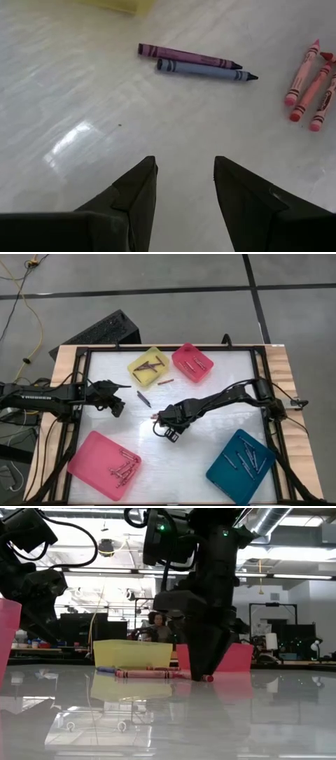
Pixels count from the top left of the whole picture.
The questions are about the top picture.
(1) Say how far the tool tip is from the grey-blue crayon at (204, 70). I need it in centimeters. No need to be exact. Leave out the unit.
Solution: 10
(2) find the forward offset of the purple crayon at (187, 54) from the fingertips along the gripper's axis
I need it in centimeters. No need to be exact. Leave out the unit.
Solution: 10
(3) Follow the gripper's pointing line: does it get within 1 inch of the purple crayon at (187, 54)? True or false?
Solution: false
